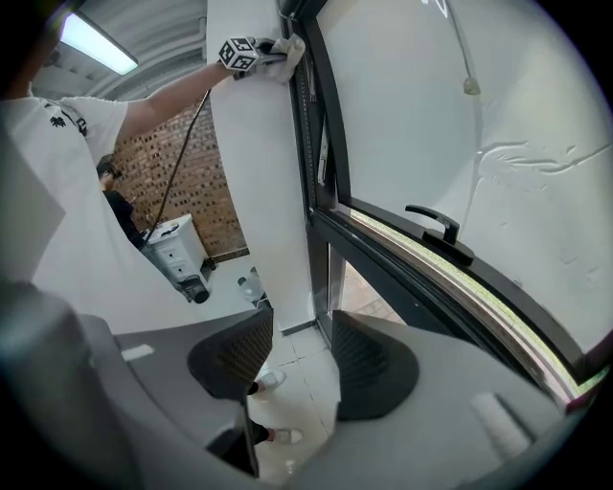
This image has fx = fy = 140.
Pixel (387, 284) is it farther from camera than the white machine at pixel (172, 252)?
No
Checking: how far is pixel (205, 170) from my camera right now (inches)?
50.2
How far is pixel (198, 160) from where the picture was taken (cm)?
120.2
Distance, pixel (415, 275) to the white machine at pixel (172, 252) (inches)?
68.4
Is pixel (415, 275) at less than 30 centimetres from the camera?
Yes
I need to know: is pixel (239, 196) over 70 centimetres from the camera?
No
